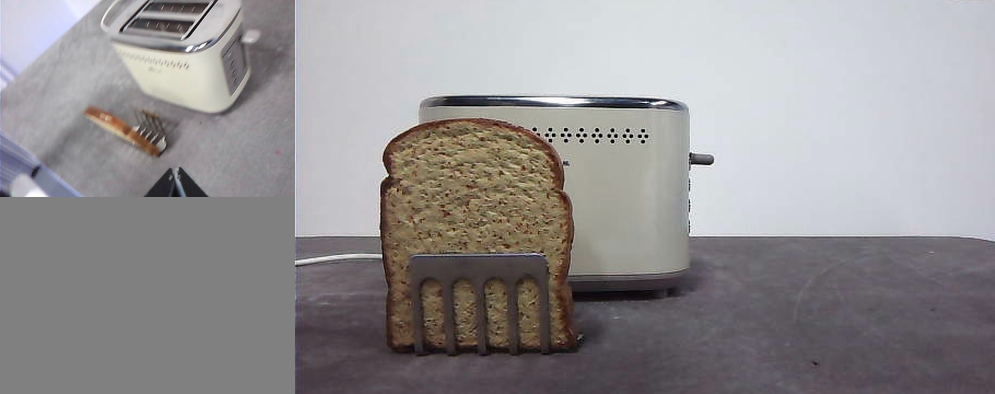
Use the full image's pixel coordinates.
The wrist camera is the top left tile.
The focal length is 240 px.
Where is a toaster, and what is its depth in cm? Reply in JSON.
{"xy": [182, 51], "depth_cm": 37.1}
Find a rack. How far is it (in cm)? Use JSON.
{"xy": [152, 131], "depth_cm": 52.8}
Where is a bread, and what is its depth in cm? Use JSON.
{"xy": [120, 129], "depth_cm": 39.1}
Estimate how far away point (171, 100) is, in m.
0.530
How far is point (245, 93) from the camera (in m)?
0.508
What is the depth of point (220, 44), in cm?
36.8
